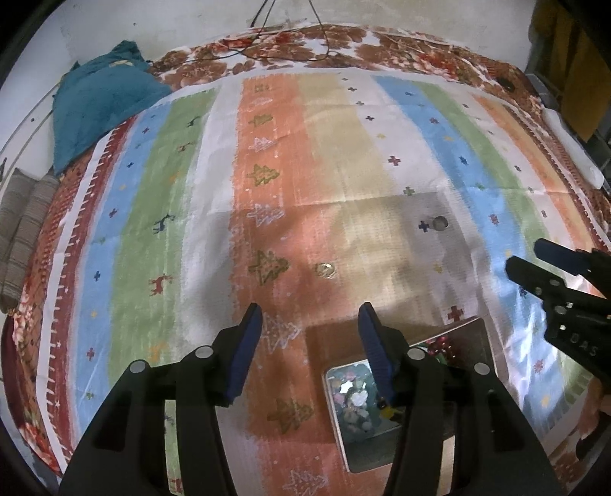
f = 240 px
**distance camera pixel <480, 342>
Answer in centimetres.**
Around 15.2 centimetres

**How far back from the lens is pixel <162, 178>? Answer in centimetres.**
Around 30.6 centimetres

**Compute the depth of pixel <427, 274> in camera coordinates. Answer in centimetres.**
Around 24.1 centimetres

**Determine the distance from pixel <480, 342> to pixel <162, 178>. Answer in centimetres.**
Around 45.4 centimetres

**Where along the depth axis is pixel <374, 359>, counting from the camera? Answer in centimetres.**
Around 9.0 centimetres

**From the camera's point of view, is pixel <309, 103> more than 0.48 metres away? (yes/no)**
No

